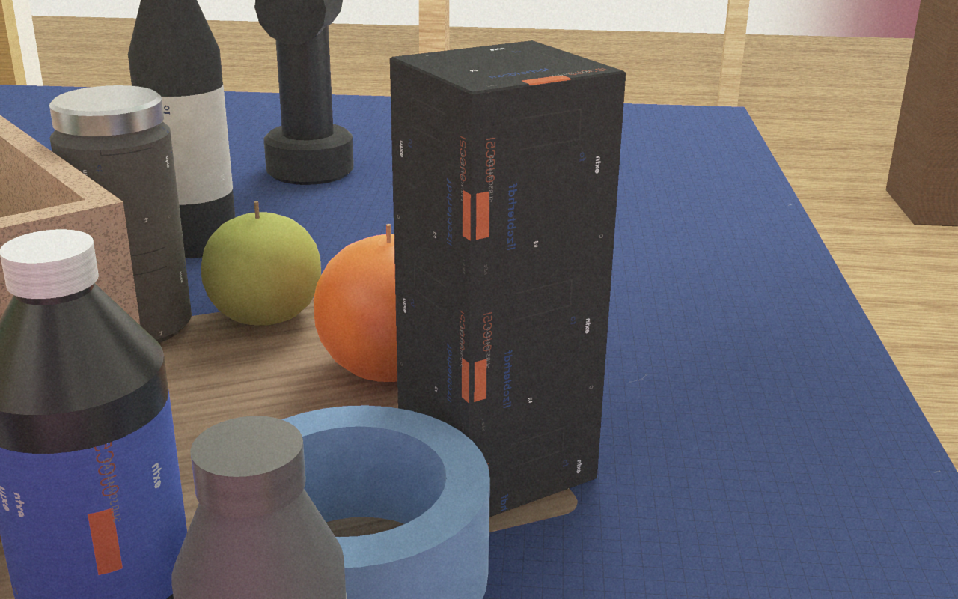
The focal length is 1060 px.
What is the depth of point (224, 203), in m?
0.746
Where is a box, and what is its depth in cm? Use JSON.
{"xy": [507, 253], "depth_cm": 42.8}
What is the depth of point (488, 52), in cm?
45.3
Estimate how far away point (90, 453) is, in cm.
36.4
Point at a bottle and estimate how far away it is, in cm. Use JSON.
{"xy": [82, 433], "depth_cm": 36.0}
